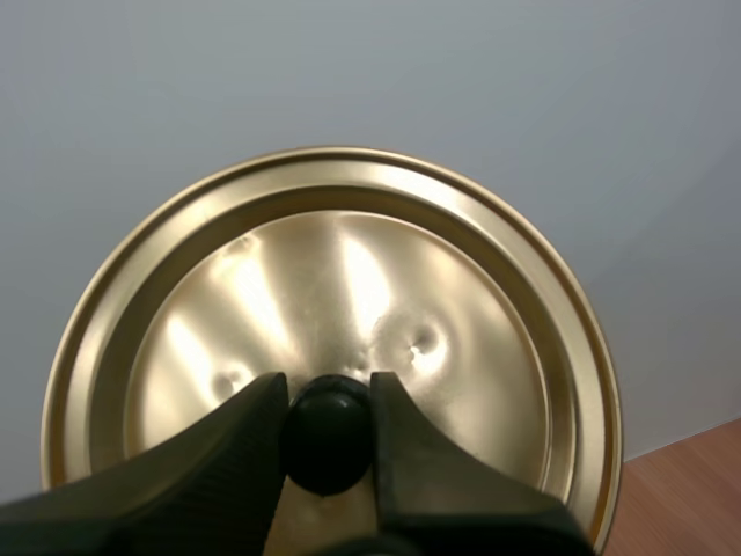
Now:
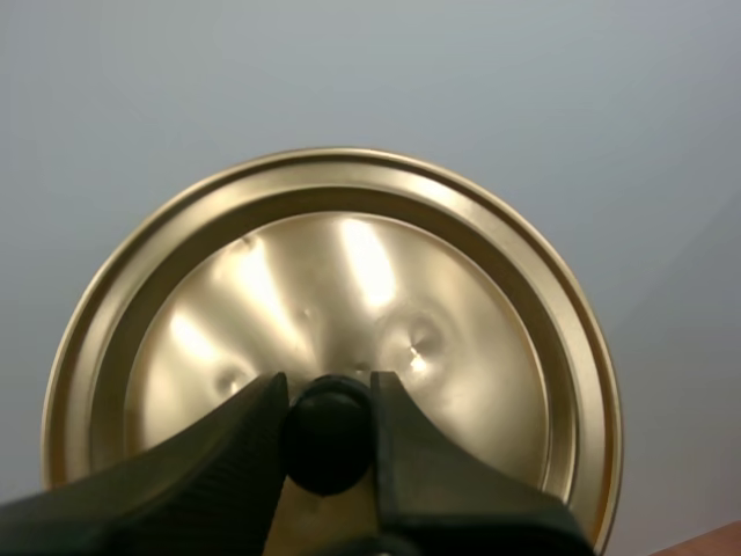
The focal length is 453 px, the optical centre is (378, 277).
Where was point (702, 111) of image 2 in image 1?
out of view
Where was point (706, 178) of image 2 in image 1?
out of view
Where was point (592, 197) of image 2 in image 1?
[663, 29]
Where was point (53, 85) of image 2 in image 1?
out of view
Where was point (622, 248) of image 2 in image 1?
[690, 103]
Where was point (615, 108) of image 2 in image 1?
out of view
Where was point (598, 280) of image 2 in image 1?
[654, 146]
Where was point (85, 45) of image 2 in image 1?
out of view
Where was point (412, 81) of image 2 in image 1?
out of view
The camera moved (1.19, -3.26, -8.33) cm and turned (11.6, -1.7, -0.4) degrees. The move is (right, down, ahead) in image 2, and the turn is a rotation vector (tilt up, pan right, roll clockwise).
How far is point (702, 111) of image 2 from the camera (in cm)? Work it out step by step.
In image 1: out of view, so can't triangulate
Estimated depth: about 41.8 cm
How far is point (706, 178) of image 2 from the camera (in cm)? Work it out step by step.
In image 1: out of view, so can't triangulate
Estimated depth: about 43.6 cm
